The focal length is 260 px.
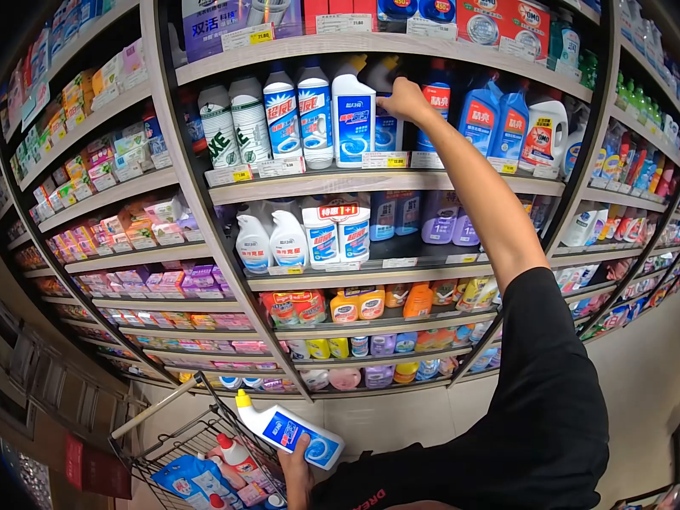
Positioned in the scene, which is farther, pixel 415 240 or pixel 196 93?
pixel 415 240

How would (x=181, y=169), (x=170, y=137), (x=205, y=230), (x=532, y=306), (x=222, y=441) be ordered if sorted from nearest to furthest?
(x=532, y=306), (x=170, y=137), (x=181, y=169), (x=205, y=230), (x=222, y=441)

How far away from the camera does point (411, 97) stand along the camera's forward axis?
36.7cm

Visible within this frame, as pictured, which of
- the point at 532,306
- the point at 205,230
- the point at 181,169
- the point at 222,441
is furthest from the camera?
the point at 222,441

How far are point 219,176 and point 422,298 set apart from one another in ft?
2.339

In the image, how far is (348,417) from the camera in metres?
1.386

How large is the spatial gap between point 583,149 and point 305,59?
2.115 feet

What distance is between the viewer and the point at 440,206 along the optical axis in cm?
68.5

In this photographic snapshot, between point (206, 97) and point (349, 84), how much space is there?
289 mm

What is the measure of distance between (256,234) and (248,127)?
27.5 centimetres

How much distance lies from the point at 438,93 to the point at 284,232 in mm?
471

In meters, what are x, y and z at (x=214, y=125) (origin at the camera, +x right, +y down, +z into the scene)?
(-0.266, -0.271, 0.456)

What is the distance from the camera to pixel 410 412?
1.359 metres

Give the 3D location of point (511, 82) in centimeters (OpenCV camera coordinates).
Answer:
(35.0, -36.8, 37.0)

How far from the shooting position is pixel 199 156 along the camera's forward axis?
0.481 m

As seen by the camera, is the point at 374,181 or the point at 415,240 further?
the point at 415,240

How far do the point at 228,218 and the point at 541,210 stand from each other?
3.312 ft

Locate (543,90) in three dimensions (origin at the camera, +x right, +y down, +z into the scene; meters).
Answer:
(0.438, -0.369, 0.357)

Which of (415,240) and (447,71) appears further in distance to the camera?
(415,240)

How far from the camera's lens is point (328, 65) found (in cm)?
39.2

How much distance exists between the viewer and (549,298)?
20.2cm

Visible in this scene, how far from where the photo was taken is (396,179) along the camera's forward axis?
1.614 ft

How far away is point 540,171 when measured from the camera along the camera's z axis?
19.14 inches
